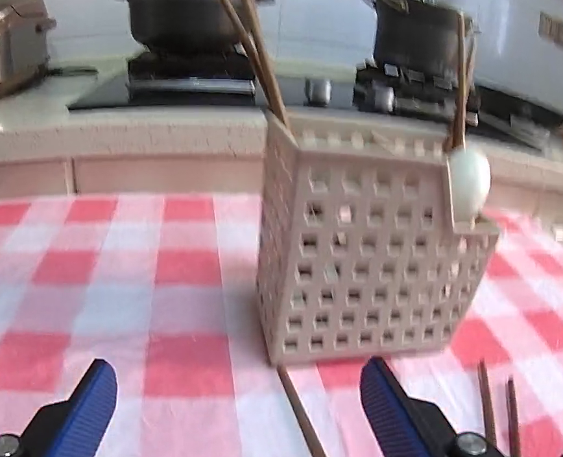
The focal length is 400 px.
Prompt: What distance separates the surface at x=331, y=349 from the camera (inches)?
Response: The estimated depth of the surface at x=331, y=349 from the camera is 9.7 in.

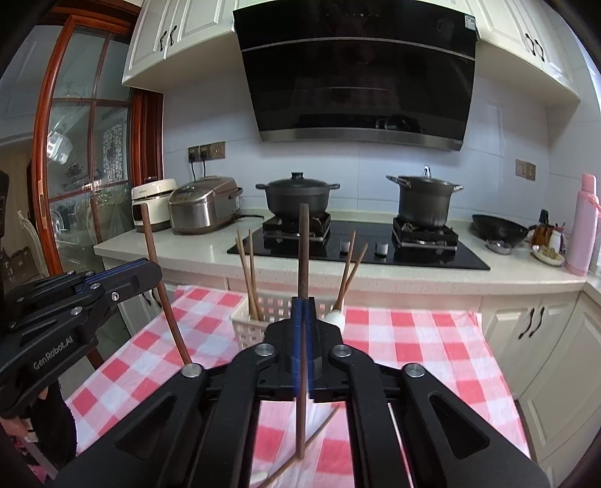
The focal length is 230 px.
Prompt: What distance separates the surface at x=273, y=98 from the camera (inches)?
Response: The estimated depth of the surface at x=273, y=98 from the camera is 30.9 in.

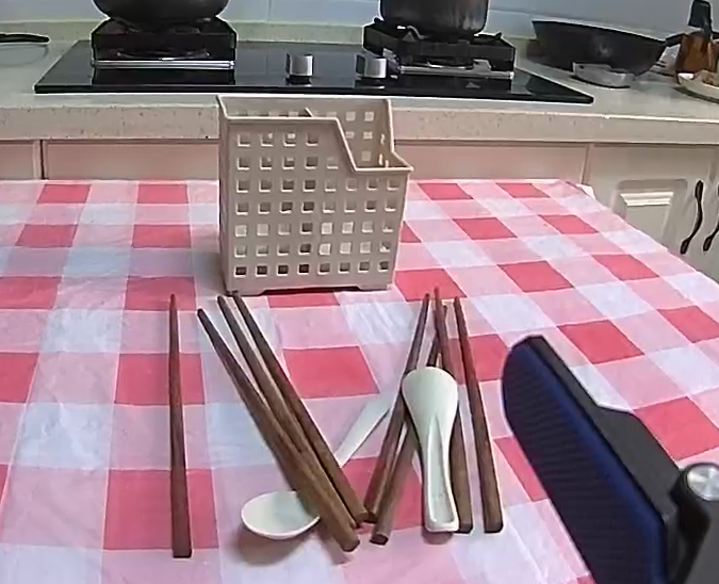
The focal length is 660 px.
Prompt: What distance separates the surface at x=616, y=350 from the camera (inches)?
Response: The estimated depth of the surface at x=616, y=350 from the camera is 19.4 in.

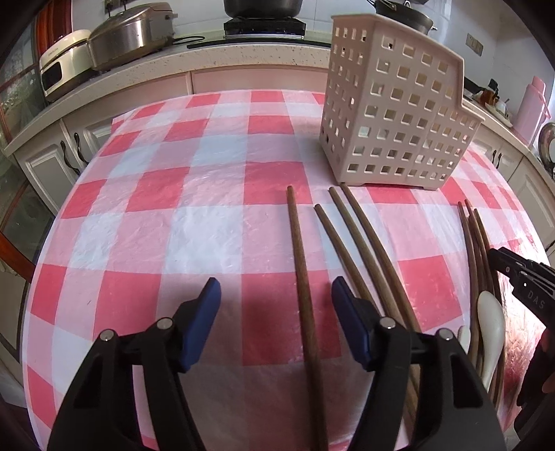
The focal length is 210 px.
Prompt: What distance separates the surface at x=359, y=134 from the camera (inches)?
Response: The estimated depth of the surface at x=359, y=134 from the camera is 5.5 in.

